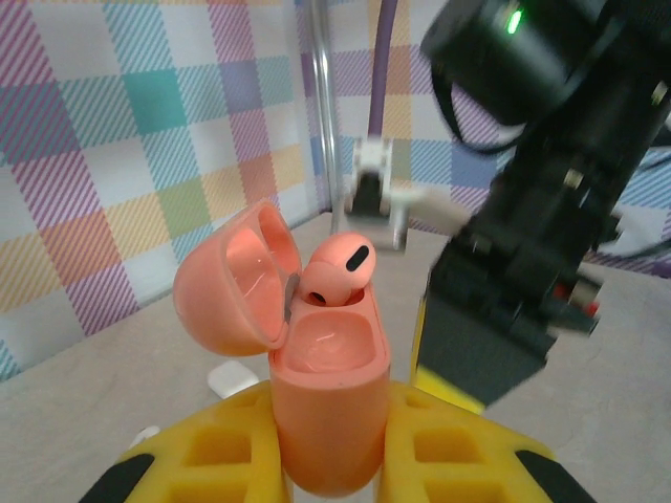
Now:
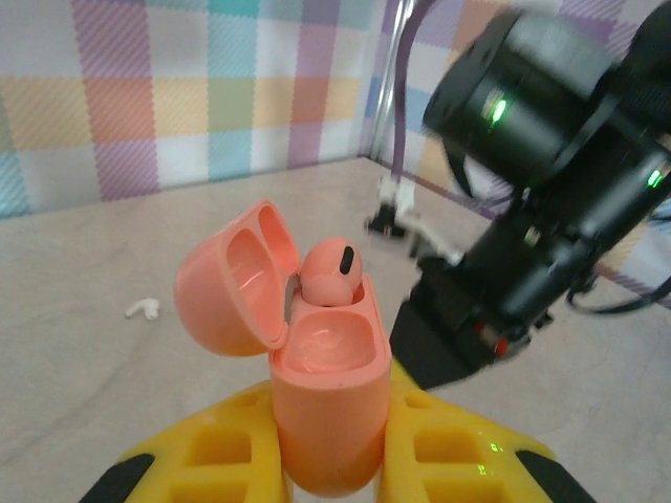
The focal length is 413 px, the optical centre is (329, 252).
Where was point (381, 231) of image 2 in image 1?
moved
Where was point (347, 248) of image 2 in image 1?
moved
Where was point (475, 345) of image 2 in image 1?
moved
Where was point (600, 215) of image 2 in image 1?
moved
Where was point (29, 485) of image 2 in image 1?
out of view
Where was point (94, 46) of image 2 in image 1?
[42, 200]
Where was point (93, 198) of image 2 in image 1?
[77, 336]
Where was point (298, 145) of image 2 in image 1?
hidden
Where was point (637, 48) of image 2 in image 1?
moved
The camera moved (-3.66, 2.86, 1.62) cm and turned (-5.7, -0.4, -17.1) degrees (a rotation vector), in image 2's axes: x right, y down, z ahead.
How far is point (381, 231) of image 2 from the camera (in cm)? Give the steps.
Match in image 1: it moved, so can't triangulate
Depth: about 28.3 cm
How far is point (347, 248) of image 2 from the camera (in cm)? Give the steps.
Match in image 1: it moved, so can't triangulate
Depth: about 9.8 cm
